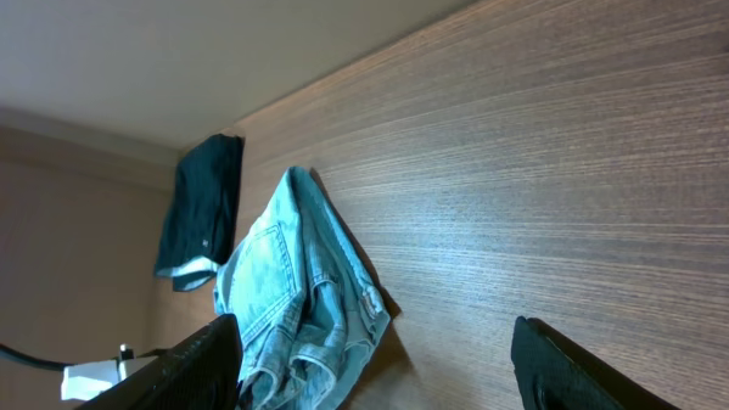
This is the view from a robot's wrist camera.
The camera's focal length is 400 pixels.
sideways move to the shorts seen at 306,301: 0.082 meters to the left.
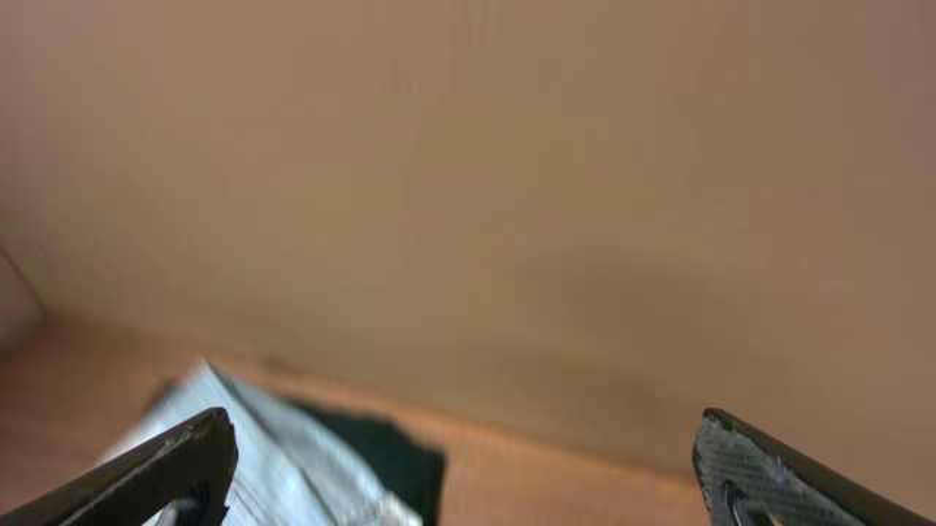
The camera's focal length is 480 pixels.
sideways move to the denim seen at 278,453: 0.149 meters to the left.
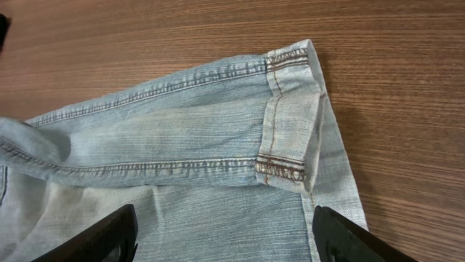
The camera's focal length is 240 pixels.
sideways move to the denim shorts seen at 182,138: 0.040 meters to the left.
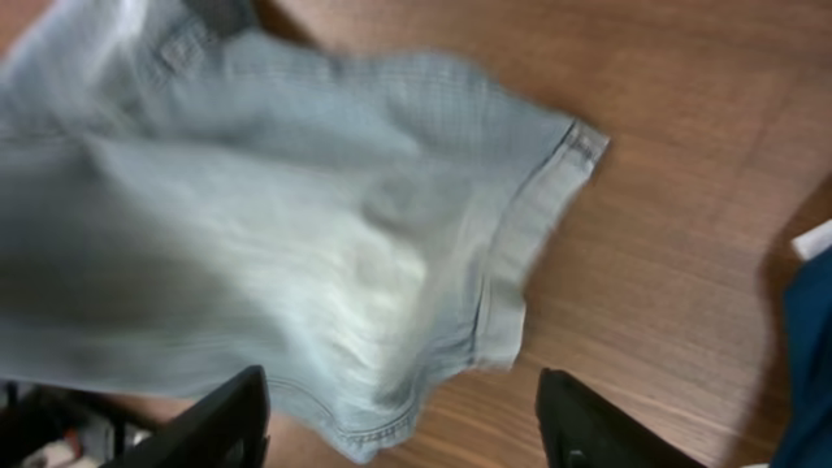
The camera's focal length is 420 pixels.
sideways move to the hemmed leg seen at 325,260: 0.067 meters to the left.
